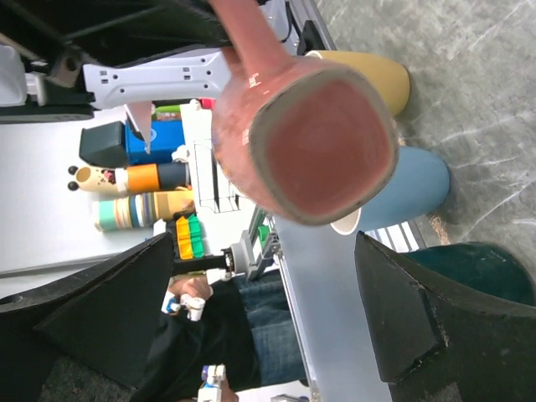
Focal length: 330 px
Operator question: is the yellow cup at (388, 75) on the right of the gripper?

Yes.

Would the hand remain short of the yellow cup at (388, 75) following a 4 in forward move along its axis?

Yes.

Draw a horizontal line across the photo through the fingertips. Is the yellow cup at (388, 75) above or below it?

Above.

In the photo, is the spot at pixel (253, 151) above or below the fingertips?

Above.

